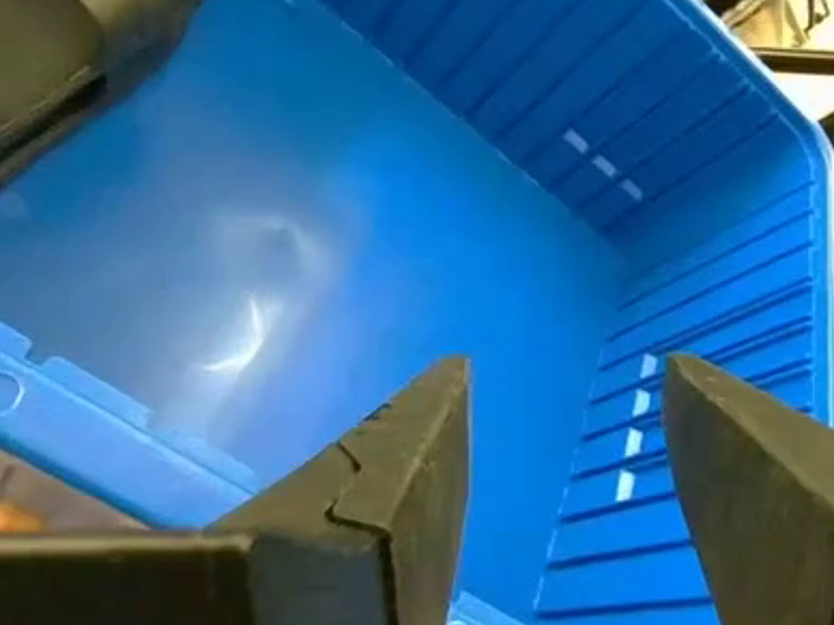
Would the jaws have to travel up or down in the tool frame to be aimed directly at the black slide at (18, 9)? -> up
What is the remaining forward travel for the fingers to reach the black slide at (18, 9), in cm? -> 21.8 centimeters
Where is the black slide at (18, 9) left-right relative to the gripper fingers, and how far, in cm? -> 22.5 centimeters left
